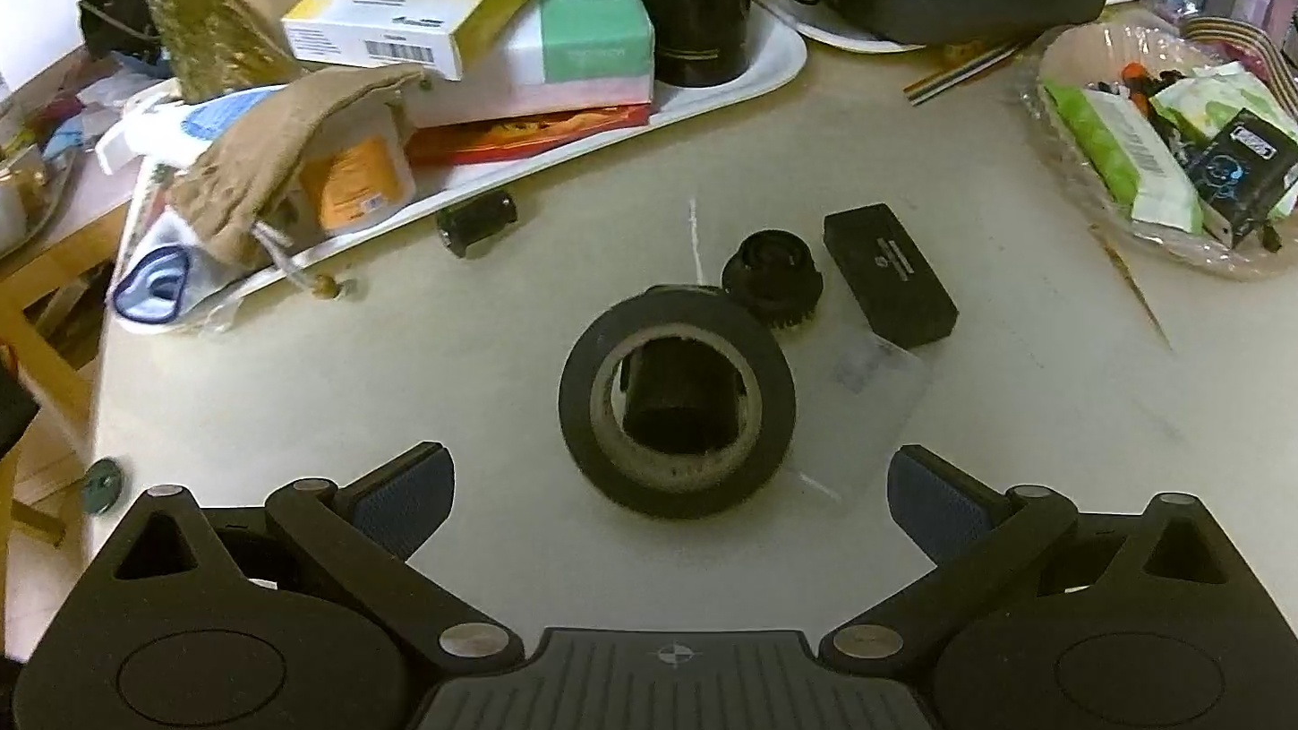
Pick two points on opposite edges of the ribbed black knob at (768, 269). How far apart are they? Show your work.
True size ≈ 3.9 cm
Opposite edges: (738, 247), (816, 305)
Size in the image = √((816 − 738)² + (305 − 247)²) = 97 px
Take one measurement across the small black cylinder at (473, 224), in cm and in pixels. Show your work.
True size ≈ 3.8 cm
Opposite edges: (441, 238), (516, 207)
Size in the image = √((516 − 441)² + (238 − 207)²) = 81 px
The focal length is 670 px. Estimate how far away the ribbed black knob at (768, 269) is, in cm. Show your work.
Distance = focal length × true size ÷ size in the image = 670 × 3.9 ÷ 97 = 26.9 cm
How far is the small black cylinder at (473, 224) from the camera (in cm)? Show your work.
Distance = focal length × true size ÷ size in the image = 670 × 3.8 ÷ 81 = 31.4 cm
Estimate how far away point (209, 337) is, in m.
0.285
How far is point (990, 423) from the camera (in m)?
0.234
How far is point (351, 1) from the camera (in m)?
0.291
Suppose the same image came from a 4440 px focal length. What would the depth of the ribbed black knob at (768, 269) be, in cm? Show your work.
Distance = focal length × true size ÷ size in the image = 4440 × 3.9 ÷ 97 = 178.5 cm
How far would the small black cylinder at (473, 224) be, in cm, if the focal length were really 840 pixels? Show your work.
Distance = focal length × true size ÷ size in the image = 840 × 3.8 ÷ 81 = 39.4 cm
